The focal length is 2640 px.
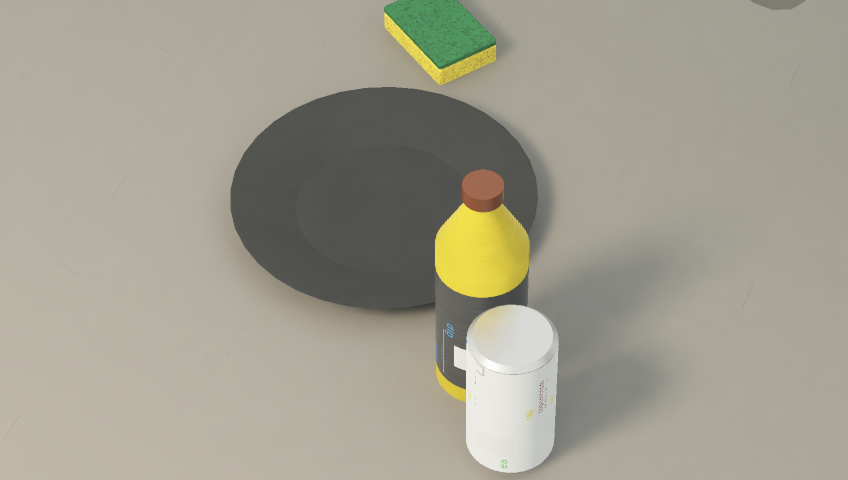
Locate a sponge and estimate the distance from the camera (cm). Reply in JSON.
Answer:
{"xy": [440, 36], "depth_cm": 224.9}

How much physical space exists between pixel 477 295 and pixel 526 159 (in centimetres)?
26.7

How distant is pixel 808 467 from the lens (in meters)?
1.962

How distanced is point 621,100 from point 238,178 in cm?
33.6

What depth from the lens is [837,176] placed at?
2167 mm

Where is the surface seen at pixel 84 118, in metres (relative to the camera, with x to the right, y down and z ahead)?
(-0.286, -0.102, 2.220)

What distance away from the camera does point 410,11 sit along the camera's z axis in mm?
2271

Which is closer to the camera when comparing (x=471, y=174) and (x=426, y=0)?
(x=471, y=174)

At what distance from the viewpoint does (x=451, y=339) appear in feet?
6.443

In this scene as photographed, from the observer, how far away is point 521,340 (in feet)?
6.194

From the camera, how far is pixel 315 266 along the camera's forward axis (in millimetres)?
2091

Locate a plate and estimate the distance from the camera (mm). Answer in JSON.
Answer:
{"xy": [369, 191], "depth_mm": 2154}

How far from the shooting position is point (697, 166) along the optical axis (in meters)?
2.177

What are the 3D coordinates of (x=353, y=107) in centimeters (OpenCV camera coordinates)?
(-5.9, -11.1, 220.5)

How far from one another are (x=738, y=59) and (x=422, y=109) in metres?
0.281

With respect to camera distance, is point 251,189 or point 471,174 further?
point 251,189

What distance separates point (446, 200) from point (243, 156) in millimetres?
170

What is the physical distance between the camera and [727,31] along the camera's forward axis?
2.288 m

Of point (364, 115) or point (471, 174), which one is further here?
point (364, 115)
